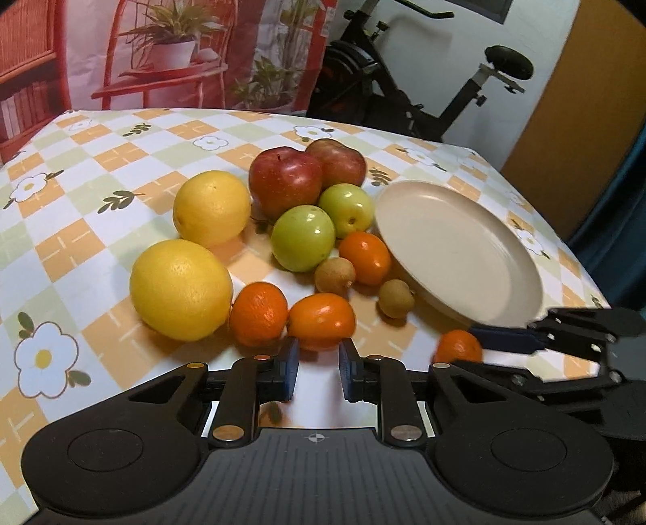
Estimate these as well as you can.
Question: depth from camera for the spot at (269, 289)
I need it in inches.
Answer: about 6.7 in

Question: Under 7 in from the camera, the spot at (461, 235)? (Y/N)
Answer: N

Question: Tell me the distance from the camera to the spot at (76, 151). I need it in inches.
Answer: about 10.7 in

Question: Could you tell me how far apart the spot at (101, 388) and the spot at (76, 151) really are? I need it in inches.
Answer: about 12.6 in

Question: Are the camera and the spot at (386, 141) more than 40 in apart? (Y/N)
Answer: N

Question: What distance separates the spot at (101, 388) from the camera? I need it in inches.
Answer: about 5.2 in

Question: Along the viewing direction, how far away is the spot at (506, 55)? I need it in inches.
Answer: about 26.7 in

